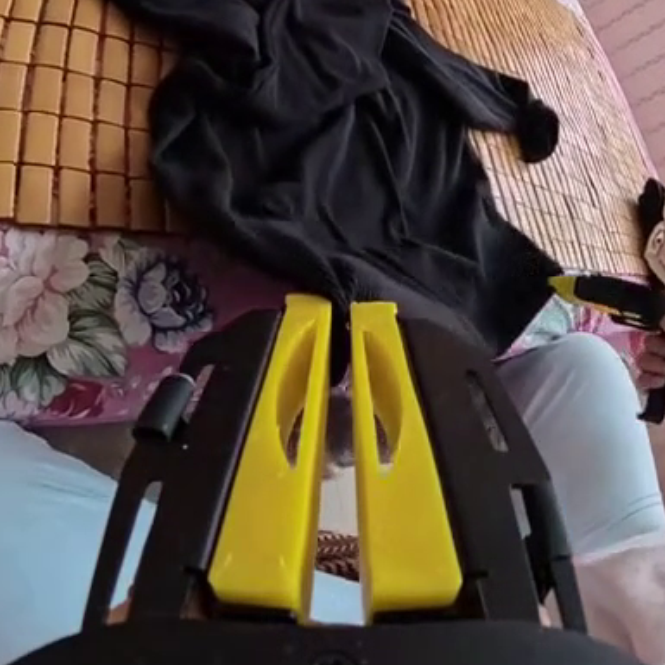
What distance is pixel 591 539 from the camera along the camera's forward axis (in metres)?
0.41

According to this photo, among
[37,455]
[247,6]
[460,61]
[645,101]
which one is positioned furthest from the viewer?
[645,101]

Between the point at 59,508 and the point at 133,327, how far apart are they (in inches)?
4.83

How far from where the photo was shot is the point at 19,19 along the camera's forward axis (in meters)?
0.27

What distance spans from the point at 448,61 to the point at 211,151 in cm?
43.1

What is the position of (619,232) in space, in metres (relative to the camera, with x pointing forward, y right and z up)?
(0.834, 0.562, 0.189)

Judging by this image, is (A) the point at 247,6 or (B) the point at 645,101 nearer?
(A) the point at 247,6

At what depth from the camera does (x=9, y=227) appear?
25.5 centimetres

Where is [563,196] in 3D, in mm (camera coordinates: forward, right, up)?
(712, 378, 218)

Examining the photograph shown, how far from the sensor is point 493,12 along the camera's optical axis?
800 millimetres

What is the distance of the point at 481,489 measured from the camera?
2.96 inches

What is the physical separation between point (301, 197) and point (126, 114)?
0.492ft

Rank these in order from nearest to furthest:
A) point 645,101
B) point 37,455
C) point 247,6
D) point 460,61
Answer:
point 37,455
point 247,6
point 460,61
point 645,101

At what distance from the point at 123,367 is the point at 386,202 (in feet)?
0.90

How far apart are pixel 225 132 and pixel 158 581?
35.0 centimetres

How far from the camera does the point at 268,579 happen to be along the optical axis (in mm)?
65

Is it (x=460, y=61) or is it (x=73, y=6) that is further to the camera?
(x=460, y=61)

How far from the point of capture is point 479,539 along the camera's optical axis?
0.223ft

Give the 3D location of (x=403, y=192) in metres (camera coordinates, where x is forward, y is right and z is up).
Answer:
(0.453, 0.069, 0.135)

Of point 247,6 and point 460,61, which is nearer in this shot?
point 247,6

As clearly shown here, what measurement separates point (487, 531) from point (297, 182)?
0.35 metres

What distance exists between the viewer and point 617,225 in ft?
2.75

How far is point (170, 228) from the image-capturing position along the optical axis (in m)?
0.32
